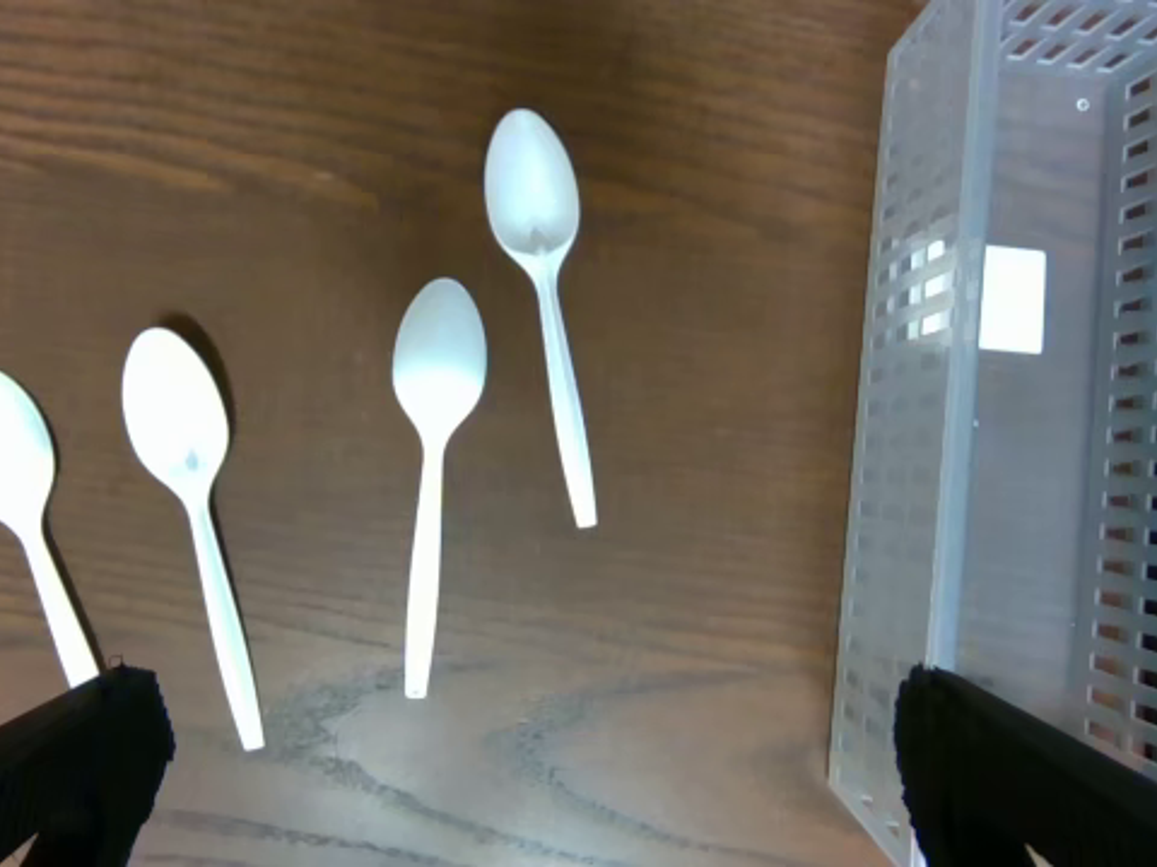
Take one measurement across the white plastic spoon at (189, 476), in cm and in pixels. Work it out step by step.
Actual size ≈ 17.0 cm
Edges: (153, 328), (257, 746)
Size in pixels = √((257 - 153)² + (746 - 328)²) = 431 px
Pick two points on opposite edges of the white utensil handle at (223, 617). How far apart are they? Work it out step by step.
Actual size ≈ 9.8 cm
Edges: (199, 507), (252, 747)
Size in pixels = √((252 - 199)² + (747 - 507)²) = 246 px
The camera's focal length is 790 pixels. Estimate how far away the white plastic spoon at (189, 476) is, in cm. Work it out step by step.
Distance from the camera = focal length × actual size / size in pixels = 790 × 17.0 / 431 = 31.2 cm
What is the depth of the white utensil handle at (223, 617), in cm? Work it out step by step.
Distance from the camera = focal length × actual size / size in pixels = 790 × 9.8 / 246 = 31.5 cm
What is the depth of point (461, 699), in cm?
31.6
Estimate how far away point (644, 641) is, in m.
0.321
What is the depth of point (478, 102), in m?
0.325
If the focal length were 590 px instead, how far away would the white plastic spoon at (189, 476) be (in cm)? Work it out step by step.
Distance from the camera = focal length × actual size / size in pixels = 590 × 17.0 / 431 = 23.3 cm
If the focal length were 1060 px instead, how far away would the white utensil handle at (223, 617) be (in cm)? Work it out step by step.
Distance from the camera = focal length × actual size / size in pixels = 1060 × 9.8 / 246 = 42.2 cm
